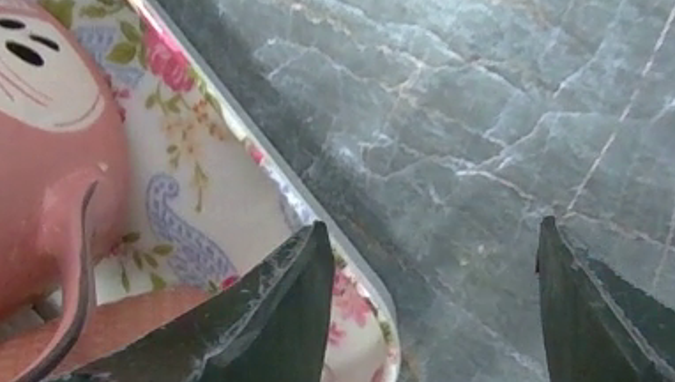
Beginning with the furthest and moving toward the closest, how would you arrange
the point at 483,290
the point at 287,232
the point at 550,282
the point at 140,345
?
the point at 287,232
the point at 483,290
the point at 550,282
the point at 140,345

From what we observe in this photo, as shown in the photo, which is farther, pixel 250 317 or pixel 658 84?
pixel 658 84

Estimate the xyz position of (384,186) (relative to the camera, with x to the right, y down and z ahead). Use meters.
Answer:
(0.012, -0.001, 0.186)

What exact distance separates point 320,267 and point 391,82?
0.201 feet

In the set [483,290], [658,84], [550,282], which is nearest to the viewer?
[550,282]

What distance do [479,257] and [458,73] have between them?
0.044m

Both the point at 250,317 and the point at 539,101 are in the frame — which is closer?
the point at 250,317

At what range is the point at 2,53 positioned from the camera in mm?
180

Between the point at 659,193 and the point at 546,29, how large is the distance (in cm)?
4.3

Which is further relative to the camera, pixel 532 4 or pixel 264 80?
pixel 264 80

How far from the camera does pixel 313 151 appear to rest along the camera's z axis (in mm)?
192

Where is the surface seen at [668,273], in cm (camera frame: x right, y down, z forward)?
(7.3, 1.8, 16.1)

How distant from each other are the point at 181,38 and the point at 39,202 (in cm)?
5.0

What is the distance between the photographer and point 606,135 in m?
0.157

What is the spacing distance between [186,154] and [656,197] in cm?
12.0

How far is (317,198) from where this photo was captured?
0.642 ft

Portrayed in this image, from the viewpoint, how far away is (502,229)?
6.91 inches

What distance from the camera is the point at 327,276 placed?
13.7cm

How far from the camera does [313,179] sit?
195mm

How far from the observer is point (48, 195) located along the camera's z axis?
0.175 m

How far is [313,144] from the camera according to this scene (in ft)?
0.628

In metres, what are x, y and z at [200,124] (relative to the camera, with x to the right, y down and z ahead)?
(-0.034, -0.017, 0.203)

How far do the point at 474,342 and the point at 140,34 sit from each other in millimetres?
115
